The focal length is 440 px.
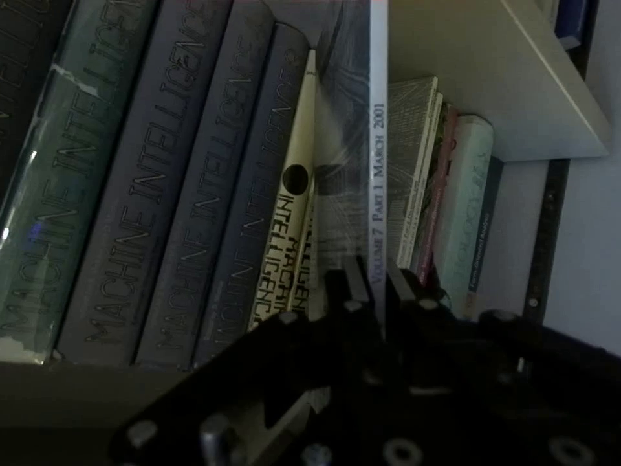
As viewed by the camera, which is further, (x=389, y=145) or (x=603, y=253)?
(x=603, y=253)

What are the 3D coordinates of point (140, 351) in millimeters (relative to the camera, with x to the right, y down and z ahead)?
(-100, 70, 255)

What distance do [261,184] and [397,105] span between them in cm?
12.8

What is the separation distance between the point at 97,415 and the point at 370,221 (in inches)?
14.98

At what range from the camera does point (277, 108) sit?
1.035 feet

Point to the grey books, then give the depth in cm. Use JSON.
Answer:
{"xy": [153, 194], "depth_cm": 25.2}

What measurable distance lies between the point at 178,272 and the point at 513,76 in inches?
10.46

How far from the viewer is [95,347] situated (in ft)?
0.764

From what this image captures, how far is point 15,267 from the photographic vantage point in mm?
208

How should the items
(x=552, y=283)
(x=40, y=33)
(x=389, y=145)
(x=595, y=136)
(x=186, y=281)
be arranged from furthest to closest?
(x=552, y=283)
(x=595, y=136)
(x=389, y=145)
(x=186, y=281)
(x=40, y=33)

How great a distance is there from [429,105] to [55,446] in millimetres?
425

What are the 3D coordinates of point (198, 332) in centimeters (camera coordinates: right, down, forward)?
(-7.3, 6.5, 28.4)

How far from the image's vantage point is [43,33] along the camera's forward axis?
0.701 ft

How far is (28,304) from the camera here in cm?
21.3

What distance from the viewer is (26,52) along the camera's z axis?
209 millimetres

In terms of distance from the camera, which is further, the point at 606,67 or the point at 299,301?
the point at 606,67

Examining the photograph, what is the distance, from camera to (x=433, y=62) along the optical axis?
1.063 feet

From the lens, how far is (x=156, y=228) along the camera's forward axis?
0.255m
